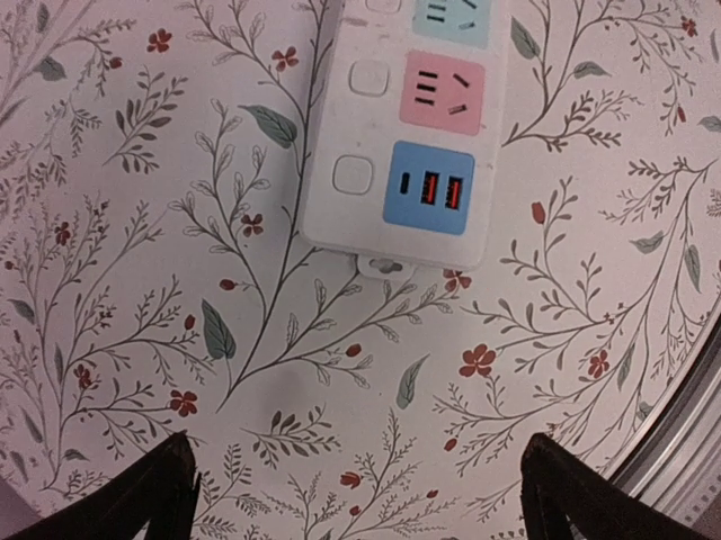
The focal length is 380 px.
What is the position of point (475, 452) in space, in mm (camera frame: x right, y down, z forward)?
(67, 107, 193)

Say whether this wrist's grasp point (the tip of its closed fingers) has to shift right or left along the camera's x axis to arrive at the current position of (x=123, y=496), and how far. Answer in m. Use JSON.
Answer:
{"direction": "left", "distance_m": 0.049}

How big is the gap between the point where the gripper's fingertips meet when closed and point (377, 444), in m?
0.11

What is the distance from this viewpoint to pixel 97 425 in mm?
198

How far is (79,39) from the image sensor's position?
0.17m

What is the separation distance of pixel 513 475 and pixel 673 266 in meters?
0.16

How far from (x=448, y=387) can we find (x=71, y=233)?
23.4 centimetres

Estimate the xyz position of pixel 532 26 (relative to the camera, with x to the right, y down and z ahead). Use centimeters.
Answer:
(9.7, -13.1, 16.9)

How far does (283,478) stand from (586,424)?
0.18 metres

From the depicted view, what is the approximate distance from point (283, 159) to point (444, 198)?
8.1 centimetres

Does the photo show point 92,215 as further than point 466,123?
Yes

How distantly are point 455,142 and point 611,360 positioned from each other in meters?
0.16

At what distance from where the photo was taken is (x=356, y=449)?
0.19 m

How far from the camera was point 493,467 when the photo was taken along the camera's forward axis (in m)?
0.19

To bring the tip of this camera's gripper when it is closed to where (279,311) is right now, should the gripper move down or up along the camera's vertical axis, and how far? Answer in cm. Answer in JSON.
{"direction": "up", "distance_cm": 2.9}

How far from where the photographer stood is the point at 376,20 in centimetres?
14.3

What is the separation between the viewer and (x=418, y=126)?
0.484ft

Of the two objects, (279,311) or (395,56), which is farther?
(279,311)

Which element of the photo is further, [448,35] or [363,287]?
[363,287]

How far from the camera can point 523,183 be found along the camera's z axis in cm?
17.8

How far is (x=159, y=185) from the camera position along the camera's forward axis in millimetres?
183

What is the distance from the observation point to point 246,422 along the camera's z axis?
0.19 meters

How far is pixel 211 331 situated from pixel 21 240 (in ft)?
0.51

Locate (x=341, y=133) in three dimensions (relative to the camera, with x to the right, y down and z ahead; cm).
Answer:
(-0.6, -5.3, 14.8)

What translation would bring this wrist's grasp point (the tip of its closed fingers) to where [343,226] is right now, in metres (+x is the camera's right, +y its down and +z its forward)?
(-0.006, -0.067, 0.059)
